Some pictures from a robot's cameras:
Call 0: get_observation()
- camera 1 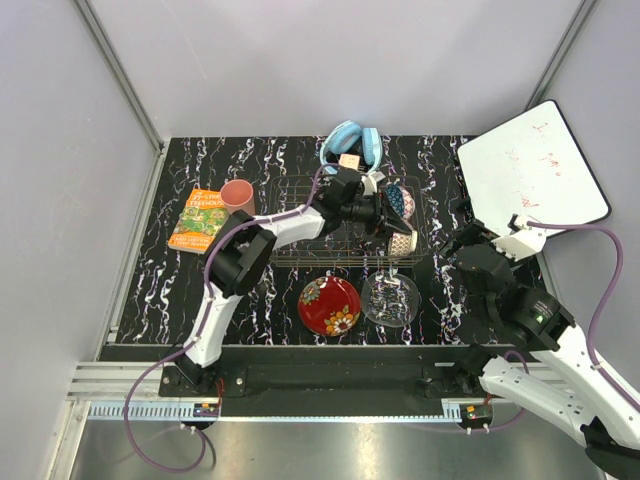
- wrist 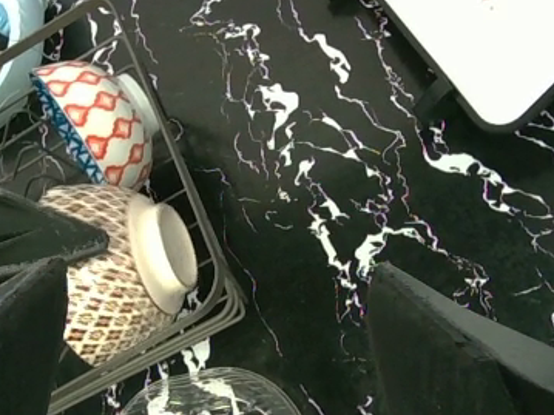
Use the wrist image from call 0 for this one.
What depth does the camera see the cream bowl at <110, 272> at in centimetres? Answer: 31.2 cm
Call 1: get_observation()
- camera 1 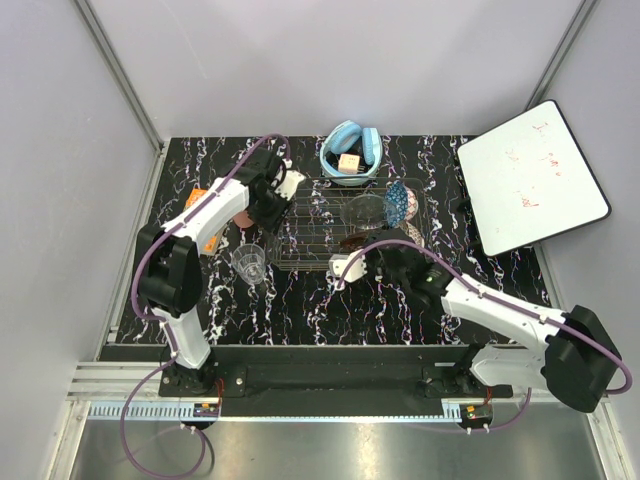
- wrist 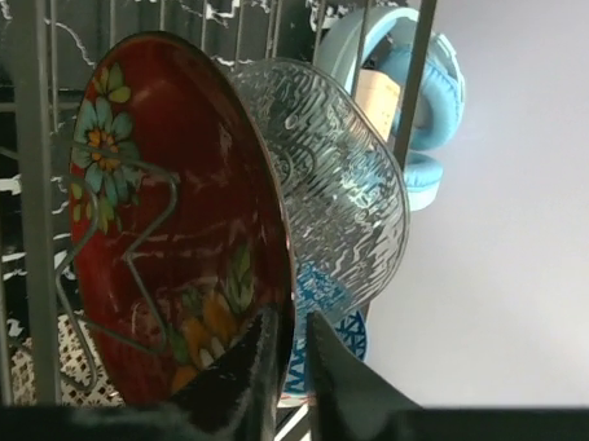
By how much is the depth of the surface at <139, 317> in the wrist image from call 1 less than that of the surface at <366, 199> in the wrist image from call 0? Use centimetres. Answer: 23.2 cm
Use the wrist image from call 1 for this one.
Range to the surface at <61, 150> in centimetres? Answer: 24.7 cm
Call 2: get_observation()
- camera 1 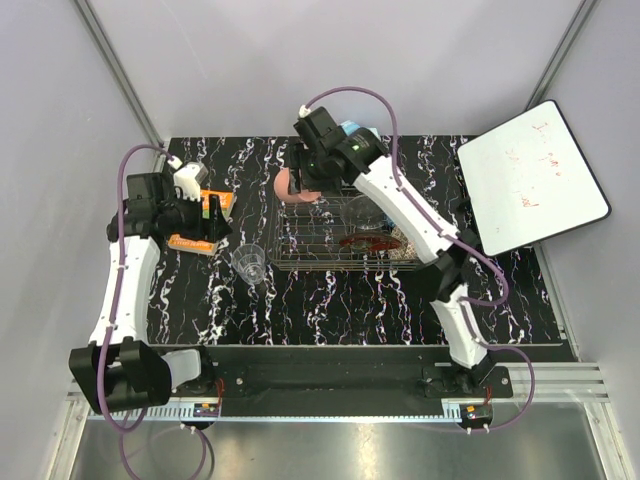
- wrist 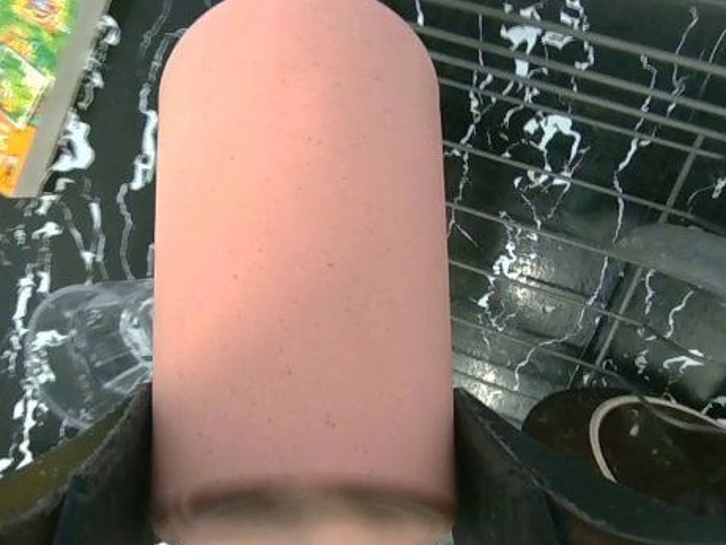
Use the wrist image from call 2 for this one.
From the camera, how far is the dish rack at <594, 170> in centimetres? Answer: 35.6 cm
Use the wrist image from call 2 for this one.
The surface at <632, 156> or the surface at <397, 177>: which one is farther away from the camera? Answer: the surface at <632, 156>
